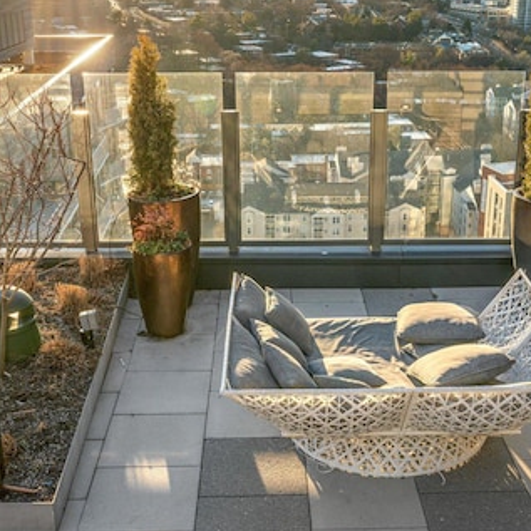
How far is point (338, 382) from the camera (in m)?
4.215
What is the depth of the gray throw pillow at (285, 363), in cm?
421.5
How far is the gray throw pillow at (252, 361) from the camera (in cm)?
421.9
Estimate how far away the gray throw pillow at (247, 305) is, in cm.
488.3
